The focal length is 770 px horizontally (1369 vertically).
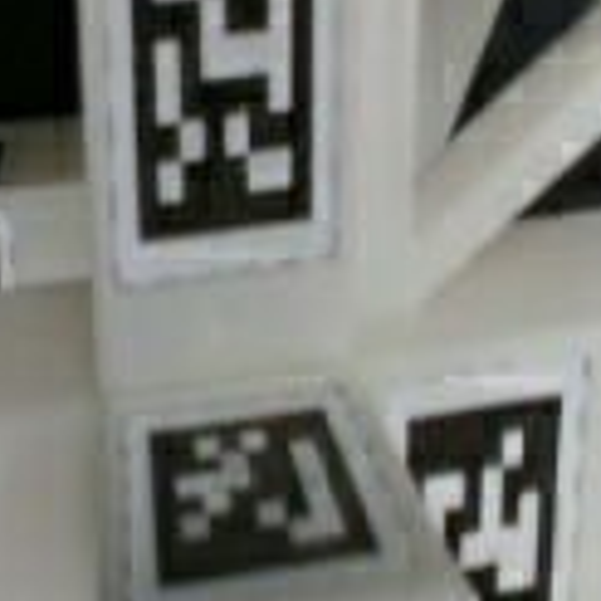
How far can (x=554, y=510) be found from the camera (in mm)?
112

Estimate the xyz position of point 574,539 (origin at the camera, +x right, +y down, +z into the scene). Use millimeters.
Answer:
(38, 19, 114)

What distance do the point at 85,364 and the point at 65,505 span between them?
10mm

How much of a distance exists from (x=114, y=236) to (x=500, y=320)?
0.166 feet

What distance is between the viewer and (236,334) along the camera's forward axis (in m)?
0.096

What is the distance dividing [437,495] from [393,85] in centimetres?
3.1

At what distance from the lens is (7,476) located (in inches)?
3.59

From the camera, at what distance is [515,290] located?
4.31 inches

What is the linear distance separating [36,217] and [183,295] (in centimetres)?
7.7

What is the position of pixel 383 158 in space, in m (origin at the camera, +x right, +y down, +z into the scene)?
(0.010, -0.010, 0.099)

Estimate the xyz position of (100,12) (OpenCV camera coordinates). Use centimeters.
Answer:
(-2.2, -1.8, 8.5)

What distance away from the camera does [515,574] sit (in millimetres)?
111

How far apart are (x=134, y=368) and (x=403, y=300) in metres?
0.034

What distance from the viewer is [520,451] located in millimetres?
109

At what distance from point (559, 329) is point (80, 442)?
0.064 m

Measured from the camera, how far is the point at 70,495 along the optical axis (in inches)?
3.68

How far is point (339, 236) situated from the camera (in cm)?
9.8

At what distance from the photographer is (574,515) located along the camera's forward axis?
0.372 feet
